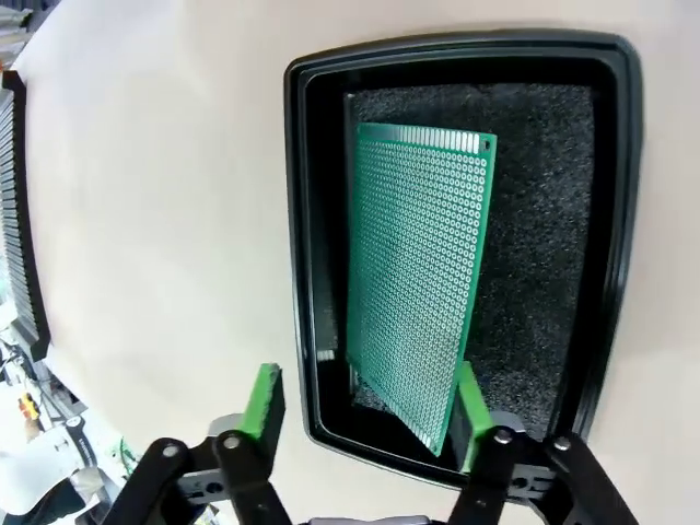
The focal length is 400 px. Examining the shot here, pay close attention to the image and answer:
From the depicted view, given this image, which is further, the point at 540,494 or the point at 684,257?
the point at 684,257

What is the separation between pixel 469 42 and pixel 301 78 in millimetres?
73

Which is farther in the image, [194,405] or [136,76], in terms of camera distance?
[194,405]

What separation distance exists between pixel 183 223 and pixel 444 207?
7.40 inches

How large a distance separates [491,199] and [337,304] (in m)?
0.09

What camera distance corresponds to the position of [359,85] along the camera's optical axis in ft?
0.52

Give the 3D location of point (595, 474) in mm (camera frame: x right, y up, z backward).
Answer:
(60, -50, -74)

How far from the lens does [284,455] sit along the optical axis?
25.7 cm

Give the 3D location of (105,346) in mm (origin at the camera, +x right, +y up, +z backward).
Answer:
(-282, -88, -385)

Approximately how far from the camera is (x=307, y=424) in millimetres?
196

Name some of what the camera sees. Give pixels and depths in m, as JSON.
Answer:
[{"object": "PCB", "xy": [420, 286], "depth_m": 0.154}, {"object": "shallow black tray", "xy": [301, 219], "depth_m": 0.171}]

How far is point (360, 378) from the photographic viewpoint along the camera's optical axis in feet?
0.65

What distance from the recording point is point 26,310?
520 mm

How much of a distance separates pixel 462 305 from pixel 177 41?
0.25 m

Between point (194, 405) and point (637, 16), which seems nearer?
point (637, 16)

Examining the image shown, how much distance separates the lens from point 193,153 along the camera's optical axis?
233mm

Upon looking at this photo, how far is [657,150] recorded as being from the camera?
0.11 metres

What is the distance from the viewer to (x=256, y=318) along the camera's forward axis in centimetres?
23.6
